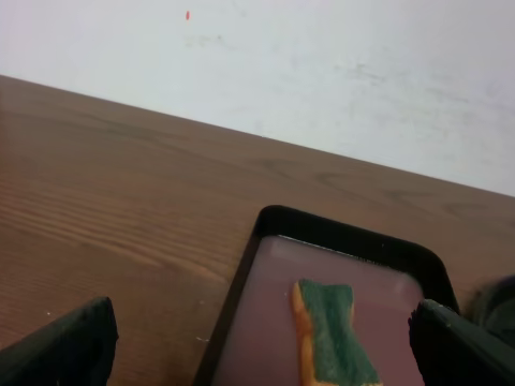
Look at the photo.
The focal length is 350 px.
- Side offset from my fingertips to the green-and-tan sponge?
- Right: 4.8 cm
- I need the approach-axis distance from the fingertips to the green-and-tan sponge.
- Around 9.3 cm
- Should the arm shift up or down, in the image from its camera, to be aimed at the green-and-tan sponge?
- Down
